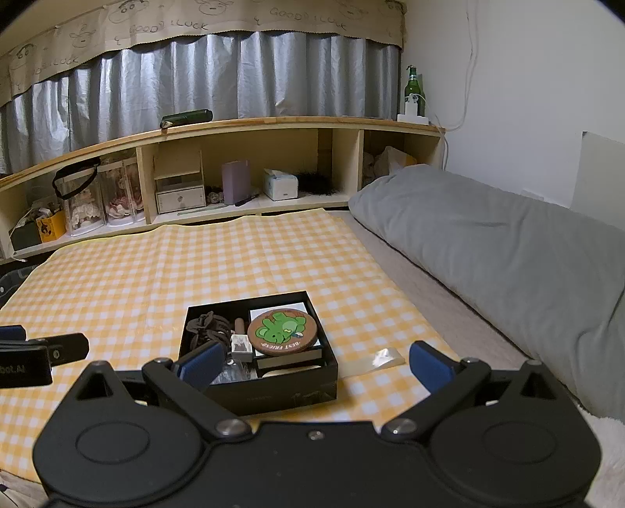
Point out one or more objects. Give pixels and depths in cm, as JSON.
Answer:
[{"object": "packed black box", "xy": [273, 395], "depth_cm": 31.8}]

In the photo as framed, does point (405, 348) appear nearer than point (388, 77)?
Yes

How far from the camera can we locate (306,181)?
3.394 ft

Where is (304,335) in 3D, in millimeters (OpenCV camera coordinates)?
(-19, 85, 383)

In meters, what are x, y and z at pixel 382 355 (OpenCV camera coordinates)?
(0.095, 0.125, 0.414)

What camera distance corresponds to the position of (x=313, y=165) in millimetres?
1106

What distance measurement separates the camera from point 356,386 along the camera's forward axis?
14.58 inches

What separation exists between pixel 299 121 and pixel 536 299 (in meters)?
0.751

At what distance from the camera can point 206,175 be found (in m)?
0.964

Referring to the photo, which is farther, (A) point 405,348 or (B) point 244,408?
(A) point 405,348

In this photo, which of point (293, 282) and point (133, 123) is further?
point (133, 123)

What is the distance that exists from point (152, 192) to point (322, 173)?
0.657 meters

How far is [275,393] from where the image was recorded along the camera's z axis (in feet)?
1.042

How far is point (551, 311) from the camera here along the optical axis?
0.356m

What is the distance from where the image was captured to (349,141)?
927 millimetres

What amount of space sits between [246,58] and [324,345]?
108.5cm

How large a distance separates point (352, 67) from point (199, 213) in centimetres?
85.2

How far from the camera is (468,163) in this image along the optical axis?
0.849 metres
